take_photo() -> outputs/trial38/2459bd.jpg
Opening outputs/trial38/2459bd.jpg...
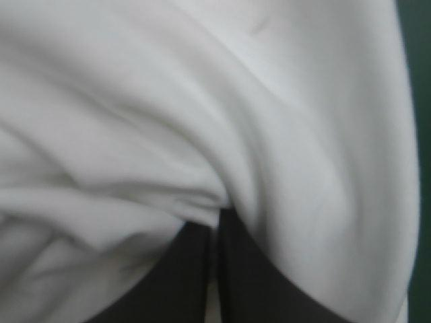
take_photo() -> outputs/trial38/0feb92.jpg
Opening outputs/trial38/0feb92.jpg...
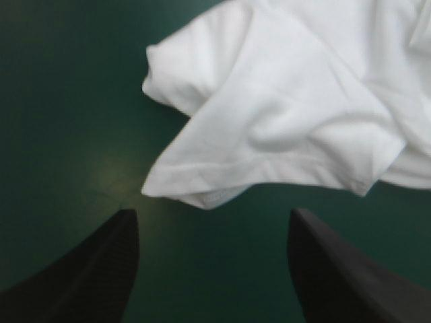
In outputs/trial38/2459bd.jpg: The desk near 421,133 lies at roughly 11.7 centimetres from the camera.
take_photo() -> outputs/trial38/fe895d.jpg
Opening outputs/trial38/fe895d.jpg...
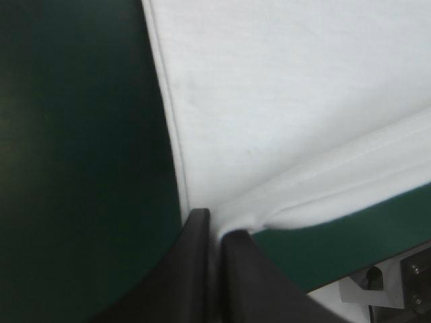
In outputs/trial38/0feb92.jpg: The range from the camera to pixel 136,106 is 23.7 centimetres.
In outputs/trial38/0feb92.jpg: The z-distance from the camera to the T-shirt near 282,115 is 21.9 centimetres.
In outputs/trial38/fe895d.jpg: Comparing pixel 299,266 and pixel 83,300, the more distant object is pixel 299,266.
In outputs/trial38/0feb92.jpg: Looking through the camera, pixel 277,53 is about 21.9 centimetres away.
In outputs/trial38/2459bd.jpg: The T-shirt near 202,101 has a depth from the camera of 9.7 centimetres.
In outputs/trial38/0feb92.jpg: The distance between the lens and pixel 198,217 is 24.6 centimetres.
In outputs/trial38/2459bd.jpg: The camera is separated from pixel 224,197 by 10.4 centimetres.
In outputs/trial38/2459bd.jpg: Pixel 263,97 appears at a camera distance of 10.0 centimetres.
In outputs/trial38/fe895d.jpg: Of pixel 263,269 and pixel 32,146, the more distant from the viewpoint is pixel 32,146.
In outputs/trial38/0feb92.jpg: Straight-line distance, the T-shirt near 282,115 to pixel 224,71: 4.8 centimetres.
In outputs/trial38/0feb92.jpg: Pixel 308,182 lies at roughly 23.2 centimetres from the camera.
